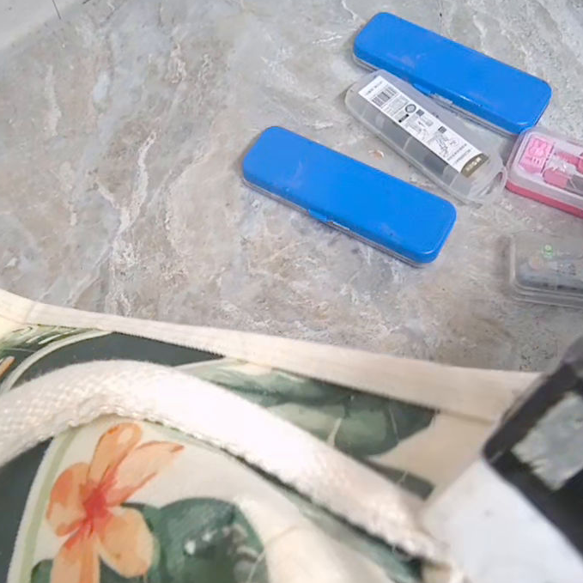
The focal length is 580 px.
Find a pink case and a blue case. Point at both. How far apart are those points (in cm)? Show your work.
Pink case: at (565, 174), depth ≈ 41.3 cm
Blue case: at (376, 207), depth ≈ 41.1 cm
Gap across the image ≈ 13.8 cm
Depth gap = 41.3 - 41.1 = 0.2 cm
Total distance = sqrt(gap across the image^2 + depth gap^2) = sqrt(13.8^2 + 0.2^2) = 13.8 cm
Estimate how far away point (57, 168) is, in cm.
44.6
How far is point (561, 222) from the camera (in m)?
0.412
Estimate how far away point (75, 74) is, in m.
0.485
